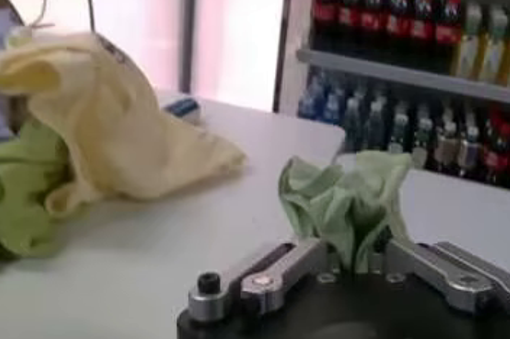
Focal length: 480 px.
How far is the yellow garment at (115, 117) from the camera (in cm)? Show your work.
True size ≈ 17.5 cm
Edges: (75, 33), (154, 199)
Size in pixels = sqrt((154 - 75)^2 + (199 - 33)^2) = 184 px
Depth = focal length * true size / size in pixels = 480 * 17.5 / 184 = 45.7 cm
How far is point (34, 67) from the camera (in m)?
0.395
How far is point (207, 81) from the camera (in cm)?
237.8
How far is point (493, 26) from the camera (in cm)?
132.3
